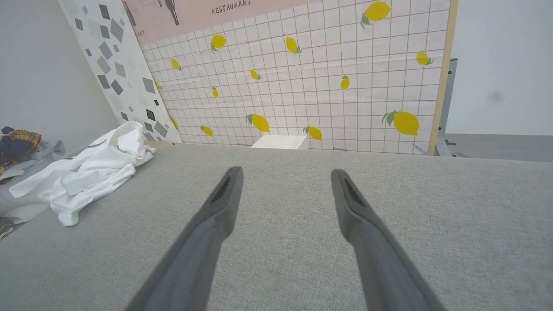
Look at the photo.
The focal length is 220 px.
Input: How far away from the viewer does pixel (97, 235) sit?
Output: ~30.1 cm
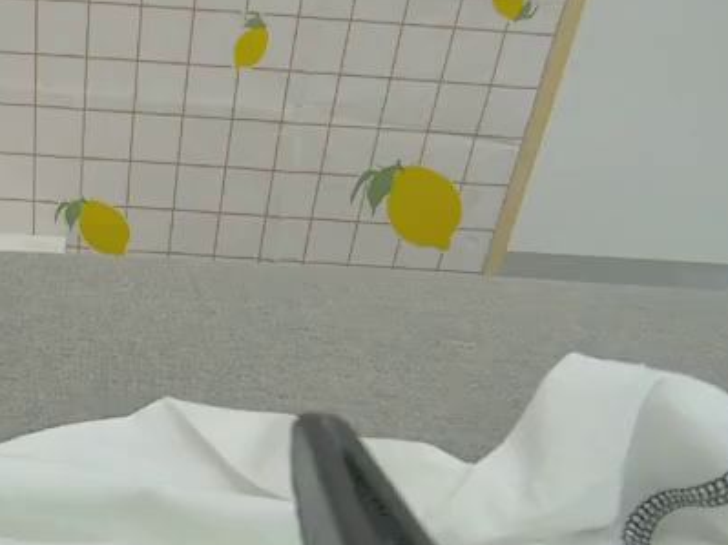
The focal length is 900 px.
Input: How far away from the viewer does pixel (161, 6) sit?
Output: ~85.4 cm
